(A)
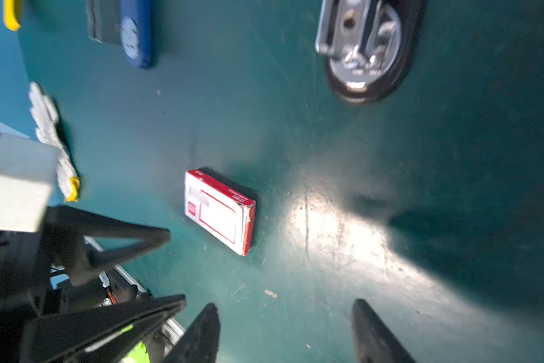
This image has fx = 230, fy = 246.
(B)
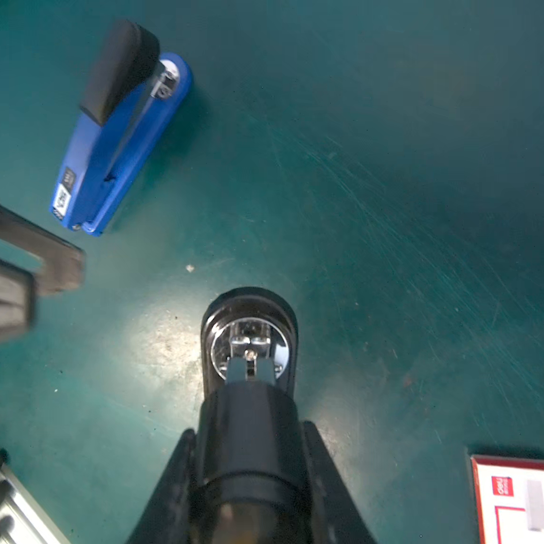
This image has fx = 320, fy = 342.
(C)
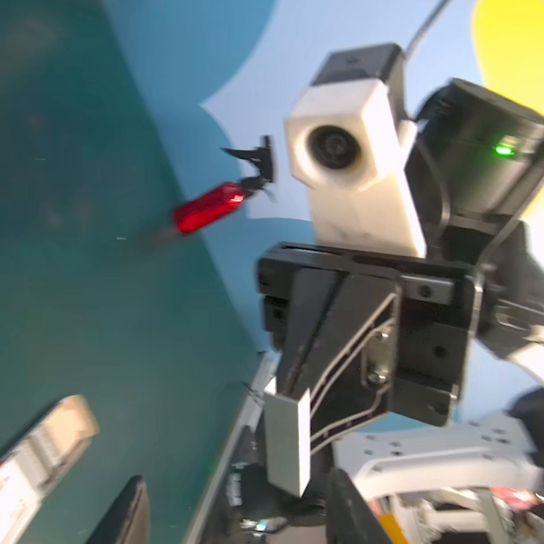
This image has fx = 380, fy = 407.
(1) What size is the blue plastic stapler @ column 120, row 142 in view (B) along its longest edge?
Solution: 141 millimetres
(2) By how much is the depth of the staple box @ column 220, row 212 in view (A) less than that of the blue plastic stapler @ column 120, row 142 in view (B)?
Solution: 73 millimetres
